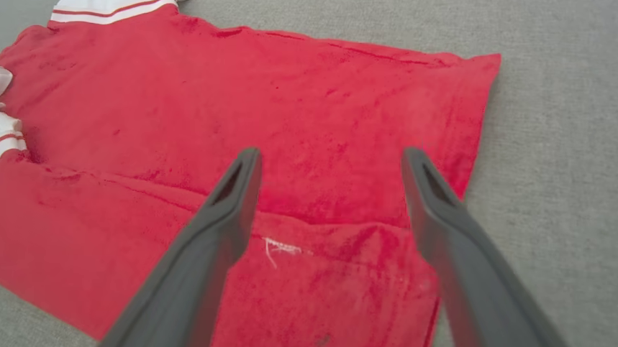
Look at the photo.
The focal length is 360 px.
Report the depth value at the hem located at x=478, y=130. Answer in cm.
approx. 18.5 cm
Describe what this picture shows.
A red piece of clothing with striped white trim lies spread out on a grey surface, with the two fingers of a gripper held over it.
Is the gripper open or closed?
It is open.
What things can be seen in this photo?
A red garment with white, red-striped trim, a grey surface under it, and two dark gripper fingers are in view.
